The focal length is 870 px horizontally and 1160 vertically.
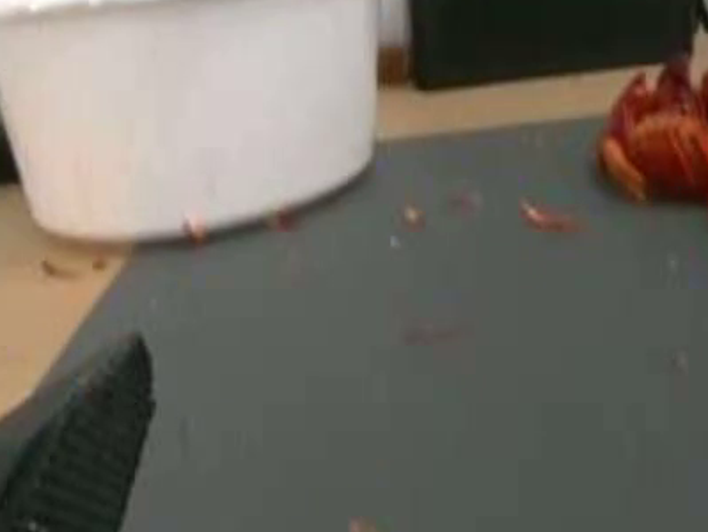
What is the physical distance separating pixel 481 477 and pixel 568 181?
228 mm

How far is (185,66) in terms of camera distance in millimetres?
390

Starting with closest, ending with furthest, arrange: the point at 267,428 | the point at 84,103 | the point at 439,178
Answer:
the point at 267,428, the point at 84,103, the point at 439,178

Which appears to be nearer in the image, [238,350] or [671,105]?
[238,350]

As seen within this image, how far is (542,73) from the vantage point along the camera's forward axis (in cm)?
67.3

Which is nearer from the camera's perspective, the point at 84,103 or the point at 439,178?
the point at 84,103

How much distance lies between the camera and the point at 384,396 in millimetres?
274

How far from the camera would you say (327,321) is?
1.072ft

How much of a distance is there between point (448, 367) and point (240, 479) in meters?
0.075

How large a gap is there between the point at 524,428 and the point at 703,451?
0.050 m

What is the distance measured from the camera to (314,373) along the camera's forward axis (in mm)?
295

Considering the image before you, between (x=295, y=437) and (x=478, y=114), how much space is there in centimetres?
36.9

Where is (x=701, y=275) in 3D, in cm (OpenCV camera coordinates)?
(13.3, 0.3, 31.7)

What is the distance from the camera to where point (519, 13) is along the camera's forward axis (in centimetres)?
66.0

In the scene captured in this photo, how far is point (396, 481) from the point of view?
0.771 feet

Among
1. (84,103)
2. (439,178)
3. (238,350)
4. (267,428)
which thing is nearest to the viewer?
(267,428)

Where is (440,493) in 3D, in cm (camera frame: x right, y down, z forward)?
(2.4, 4.5, 22.7)

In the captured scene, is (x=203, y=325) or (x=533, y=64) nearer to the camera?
(x=203, y=325)

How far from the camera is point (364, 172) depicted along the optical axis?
0.494 metres

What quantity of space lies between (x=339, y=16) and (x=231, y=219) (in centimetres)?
9.1

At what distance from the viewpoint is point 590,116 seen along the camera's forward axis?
1.779 ft

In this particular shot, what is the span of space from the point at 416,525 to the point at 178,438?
0.088 meters

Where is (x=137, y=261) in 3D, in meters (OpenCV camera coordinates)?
(-0.100, -0.001, 0.416)
